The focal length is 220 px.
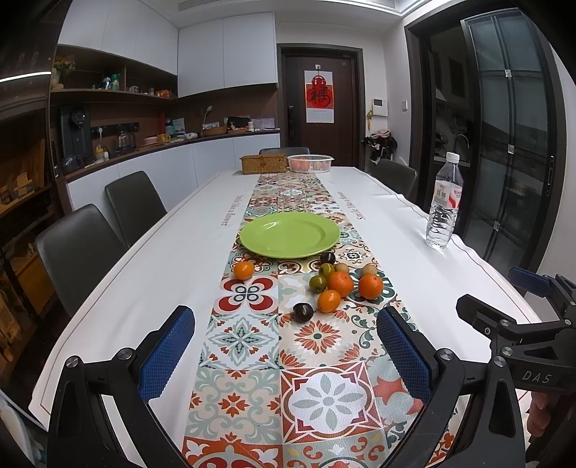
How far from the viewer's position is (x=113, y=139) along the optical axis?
121.2 centimetres

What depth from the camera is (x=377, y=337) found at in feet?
0.844

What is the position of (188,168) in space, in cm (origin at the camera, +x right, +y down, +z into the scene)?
(-92.7, -72.9, 188.6)

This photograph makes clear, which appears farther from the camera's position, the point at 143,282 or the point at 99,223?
the point at 99,223

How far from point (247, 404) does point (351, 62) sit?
10.045ft

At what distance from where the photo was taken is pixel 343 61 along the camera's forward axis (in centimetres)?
192.8

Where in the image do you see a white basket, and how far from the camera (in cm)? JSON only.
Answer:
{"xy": [310, 163], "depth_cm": 116.5}

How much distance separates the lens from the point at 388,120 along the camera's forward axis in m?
2.066

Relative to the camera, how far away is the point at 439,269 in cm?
37.3

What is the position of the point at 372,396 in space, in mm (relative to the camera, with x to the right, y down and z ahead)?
(94, 164, 185)

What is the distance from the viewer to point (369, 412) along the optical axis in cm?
16.8

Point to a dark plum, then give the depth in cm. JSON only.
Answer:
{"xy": [302, 311], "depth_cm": 28.6}

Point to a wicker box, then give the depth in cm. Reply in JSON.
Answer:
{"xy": [264, 164], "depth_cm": 119.2}

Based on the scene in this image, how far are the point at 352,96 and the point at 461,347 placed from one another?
9.198ft

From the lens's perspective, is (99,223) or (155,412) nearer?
(155,412)

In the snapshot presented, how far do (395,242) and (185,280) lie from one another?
18.09 inches

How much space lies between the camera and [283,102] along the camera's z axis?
2.093m

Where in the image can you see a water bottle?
(443, 203)

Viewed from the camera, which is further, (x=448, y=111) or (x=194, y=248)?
(x=448, y=111)

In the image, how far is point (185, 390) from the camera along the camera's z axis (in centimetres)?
19.5

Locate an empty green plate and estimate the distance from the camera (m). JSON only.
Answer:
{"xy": [290, 234], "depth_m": 0.513}

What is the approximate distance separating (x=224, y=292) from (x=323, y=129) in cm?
255.0
